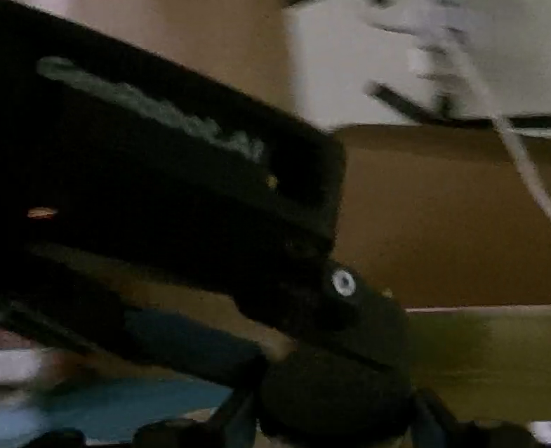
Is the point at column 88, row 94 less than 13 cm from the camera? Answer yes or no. Yes.
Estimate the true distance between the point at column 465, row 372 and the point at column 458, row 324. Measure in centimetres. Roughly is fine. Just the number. 4
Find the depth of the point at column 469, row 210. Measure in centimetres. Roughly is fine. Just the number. 49
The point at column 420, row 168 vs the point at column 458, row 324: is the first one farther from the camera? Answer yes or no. Yes.
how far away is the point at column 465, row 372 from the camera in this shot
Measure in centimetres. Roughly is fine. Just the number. 43
